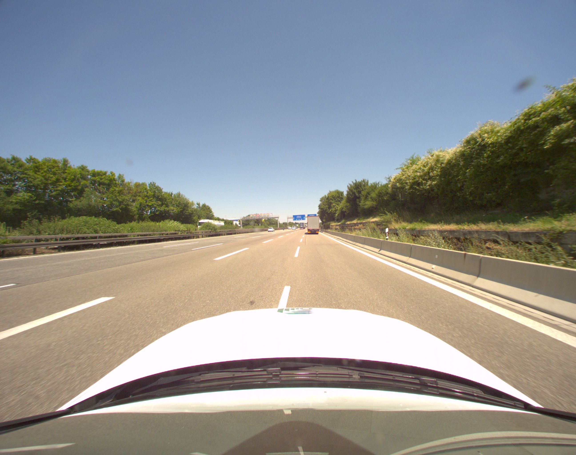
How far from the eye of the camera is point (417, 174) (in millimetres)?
13624

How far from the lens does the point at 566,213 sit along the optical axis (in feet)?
19.8

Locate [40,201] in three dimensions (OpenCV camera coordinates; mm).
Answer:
(-38527, -3783, 32972)

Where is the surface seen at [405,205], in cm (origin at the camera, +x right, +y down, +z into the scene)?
(848, -155, 1614)

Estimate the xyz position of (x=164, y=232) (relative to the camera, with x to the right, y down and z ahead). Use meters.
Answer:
(-14.91, 0.75, 25.17)

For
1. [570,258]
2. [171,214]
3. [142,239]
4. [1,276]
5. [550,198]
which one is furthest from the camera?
[171,214]

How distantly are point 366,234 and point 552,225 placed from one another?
1227 cm

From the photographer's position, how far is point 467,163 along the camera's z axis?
942cm

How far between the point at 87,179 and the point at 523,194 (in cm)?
6236

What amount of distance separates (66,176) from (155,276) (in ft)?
159

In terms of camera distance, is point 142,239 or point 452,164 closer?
point 452,164

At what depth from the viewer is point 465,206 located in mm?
10400

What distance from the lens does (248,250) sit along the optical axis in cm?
1529

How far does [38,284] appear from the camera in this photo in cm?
617

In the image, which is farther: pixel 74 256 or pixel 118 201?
pixel 118 201

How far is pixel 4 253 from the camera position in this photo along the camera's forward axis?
469 inches

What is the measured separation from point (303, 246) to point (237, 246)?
5486 mm

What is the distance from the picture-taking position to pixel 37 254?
13.4 m

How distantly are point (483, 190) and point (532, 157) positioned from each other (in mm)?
2856

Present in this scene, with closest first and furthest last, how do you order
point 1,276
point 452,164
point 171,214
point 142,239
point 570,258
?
point 570,258, point 1,276, point 452,164, point 142,239, point 171,214

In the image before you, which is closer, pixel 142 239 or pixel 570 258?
pixel 570 258

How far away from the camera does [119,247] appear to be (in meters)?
18.3

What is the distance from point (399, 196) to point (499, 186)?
8696 millimetres
